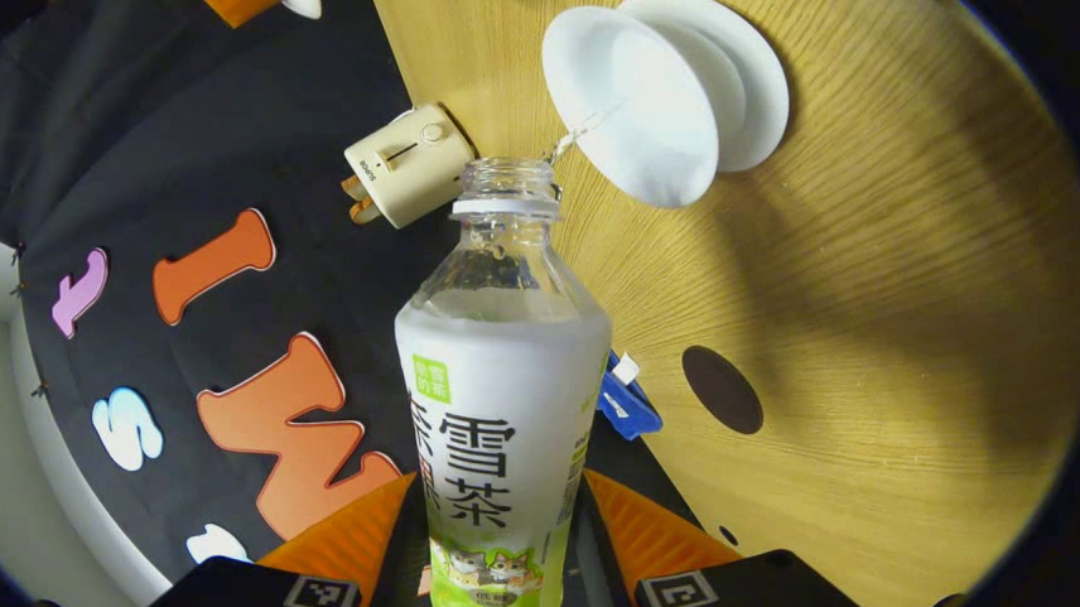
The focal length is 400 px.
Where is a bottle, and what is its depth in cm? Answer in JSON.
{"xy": [501, 326], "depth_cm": 8.5}
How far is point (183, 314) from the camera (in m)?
0.599
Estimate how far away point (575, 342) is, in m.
0.087
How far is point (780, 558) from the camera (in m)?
0.062
